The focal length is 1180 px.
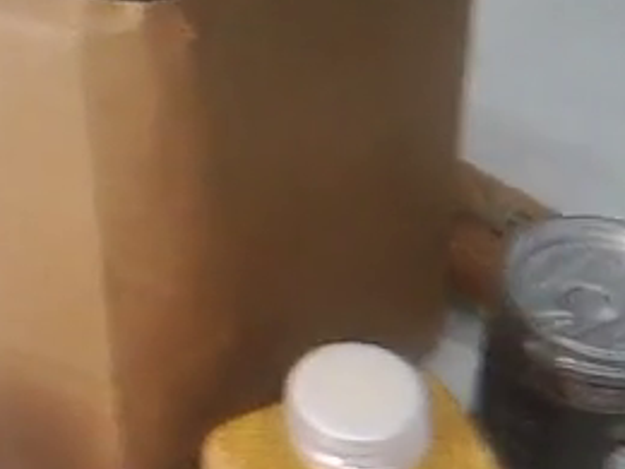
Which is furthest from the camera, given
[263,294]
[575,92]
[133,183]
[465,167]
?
[575,92]

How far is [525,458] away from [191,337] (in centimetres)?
14.5

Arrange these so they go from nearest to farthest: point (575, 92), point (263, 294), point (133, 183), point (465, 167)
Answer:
point (133, 183)
point (263, 294)
point (465, 167)
point (575, 92)

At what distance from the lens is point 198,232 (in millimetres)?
345

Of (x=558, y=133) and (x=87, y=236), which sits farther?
(x=558, y=133)

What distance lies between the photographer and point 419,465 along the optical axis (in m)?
0.34

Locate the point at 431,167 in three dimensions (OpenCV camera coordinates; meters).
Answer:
(0.047, -0.027, 0.484)

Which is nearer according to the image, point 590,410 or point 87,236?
point 87,236

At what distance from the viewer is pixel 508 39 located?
814 millimetres

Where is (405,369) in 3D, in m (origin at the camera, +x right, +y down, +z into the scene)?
(0.026, 0.039, 0.343)

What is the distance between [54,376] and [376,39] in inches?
5.97

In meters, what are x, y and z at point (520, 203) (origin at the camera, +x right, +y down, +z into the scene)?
(0.105, -0.016, 0.627)

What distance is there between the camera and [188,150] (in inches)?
12.63

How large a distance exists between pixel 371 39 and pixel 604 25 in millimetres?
482

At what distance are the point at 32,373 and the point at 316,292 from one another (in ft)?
0.35

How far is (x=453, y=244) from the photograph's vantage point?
592 millimetres

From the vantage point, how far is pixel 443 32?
0.44 metres

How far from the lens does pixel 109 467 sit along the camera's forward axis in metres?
0.40

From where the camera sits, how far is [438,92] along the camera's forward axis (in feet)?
1.51

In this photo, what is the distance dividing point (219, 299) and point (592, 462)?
0.16 meters

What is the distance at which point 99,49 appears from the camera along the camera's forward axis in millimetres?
288

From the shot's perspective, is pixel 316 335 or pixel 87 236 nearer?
pixel 87 236

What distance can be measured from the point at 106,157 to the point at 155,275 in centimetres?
4.9
